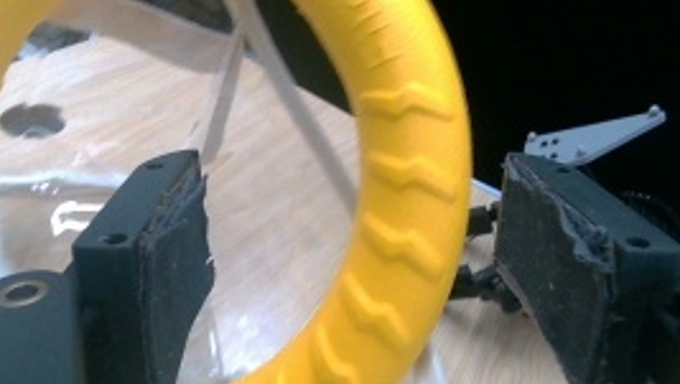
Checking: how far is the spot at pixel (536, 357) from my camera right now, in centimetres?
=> approx. 40.0 cm
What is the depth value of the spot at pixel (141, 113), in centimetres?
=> approx. 49.7 cm
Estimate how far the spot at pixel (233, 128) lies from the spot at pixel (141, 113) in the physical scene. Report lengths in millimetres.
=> approx. 84 mm
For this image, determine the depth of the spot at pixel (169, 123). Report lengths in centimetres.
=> approx. 49.8 cm
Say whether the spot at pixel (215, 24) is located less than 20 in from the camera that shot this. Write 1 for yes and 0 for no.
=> 1
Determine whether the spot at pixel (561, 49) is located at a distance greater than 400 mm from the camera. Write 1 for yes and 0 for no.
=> 1
